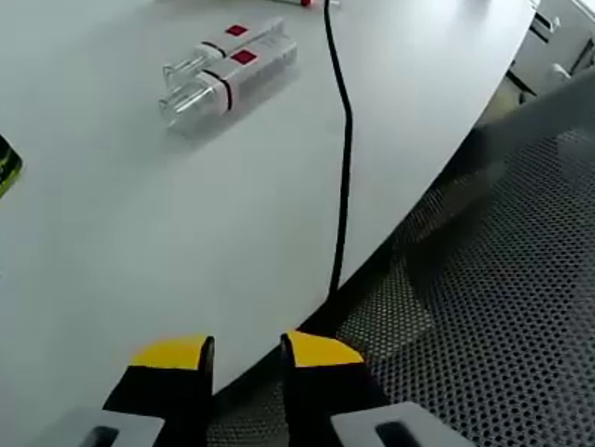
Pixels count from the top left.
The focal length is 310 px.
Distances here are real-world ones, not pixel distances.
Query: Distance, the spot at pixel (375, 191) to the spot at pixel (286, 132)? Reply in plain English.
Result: Around 7.3 centimetres.
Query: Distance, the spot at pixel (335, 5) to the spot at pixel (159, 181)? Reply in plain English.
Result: Around 31.0 centimetres.
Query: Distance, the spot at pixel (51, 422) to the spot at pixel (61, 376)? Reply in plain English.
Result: Around 3.1 centimetres.
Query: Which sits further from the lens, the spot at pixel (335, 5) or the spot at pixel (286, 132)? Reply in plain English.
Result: The spot at pixel (335, 5) is the more distant one.
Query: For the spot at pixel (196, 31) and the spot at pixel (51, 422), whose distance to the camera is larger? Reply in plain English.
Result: That's the spot at pixel (196, 31).
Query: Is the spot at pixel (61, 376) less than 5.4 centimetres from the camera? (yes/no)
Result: No.
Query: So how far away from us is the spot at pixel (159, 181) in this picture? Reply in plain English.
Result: 17.9 centimetres or so.
